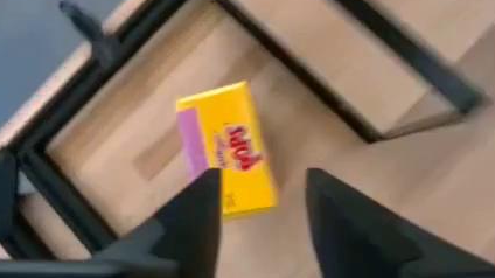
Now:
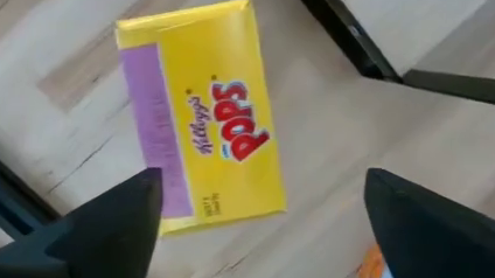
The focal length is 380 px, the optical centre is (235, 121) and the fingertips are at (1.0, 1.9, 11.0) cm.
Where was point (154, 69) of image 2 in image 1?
[196, 123]
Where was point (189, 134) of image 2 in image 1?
[214, 157]
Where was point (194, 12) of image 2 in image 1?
[217, 92]
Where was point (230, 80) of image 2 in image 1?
[237, 124]
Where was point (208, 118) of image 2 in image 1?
[225, 146]
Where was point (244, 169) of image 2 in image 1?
[247, 177]
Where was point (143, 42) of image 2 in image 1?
[188, 107]
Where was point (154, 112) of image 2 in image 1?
[195, 145]
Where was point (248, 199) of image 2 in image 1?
[251, 197]
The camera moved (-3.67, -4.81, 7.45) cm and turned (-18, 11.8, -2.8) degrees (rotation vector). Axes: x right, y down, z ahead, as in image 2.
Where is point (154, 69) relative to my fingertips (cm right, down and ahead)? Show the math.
Match in image 1: (196, 123)
Lens distortion: small
With the camera's turn undone = (196, 123) rotated by (18, -11.8, 2.8) degrees = (112, -8)
Shift in y = -8 - 69 = -77 px
Pixels from centre = -8 - 121 = -129 px
Depth = (focal length * move down - pixels from centre * move ahead) / shift = (380 * (-4.81) - (-129) * 7.45) / (-77) = (-1827.8 - (-961.05)) / (-77) = -866.75 / (-77) = 11.3 cm
Right of the camera = (x - centre x) * depth / focal length = (154 - 235) * 11.3 / 380 = -2.4 cm
Down from the camera = (y - centre y) * depth / focal length = (69 - 121) * 11.3 / 380 = -1.5 cm
From the fingertips = (right, down, depth) - fingertips = (-2.4, -1.5, 11.3) - (1.0, 1.9, 11.0) = (-3.4, -3.4, 0.3) cm
Is that point where the fingertips would close? no
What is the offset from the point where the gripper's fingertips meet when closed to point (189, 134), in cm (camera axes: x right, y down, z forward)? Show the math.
Match in image 1: (214, 157)
Lens distortion: small
With the camera's turn undone = (214, 157) rotated by (18, -11.8, 2.8) degrees = (133, 32)
Shift in y = 32 - 134 = -102 px
Pixels from centre = 32 - 121 = -89 px
Depth = (focal length * move down - pixels from centre * move ahead) / shift = (380 * (-4.81) - (-89) * 7.45) / (-102) = (-1827.8 - (-663.05)) / (-102) = -1164.75 / (-102) = 11.4 cm
Right of the camera = (x - centre x) * depth / focal length = (189 - 235) * 11.4 / 380 = -1.4 cm
Down from the camera = (y - centre y) * depth / focal length = (134 - 121) * 11.4 / 380 = 0.4 cm
From the fingertips = (right, down, depth) - fingertips = (-1.4, 0.4, 11.4) - (1.0, 1.9, 11.0) = (-2.4, -1.5, 0.4) cm
Is that point where the fingertips would close? maybe
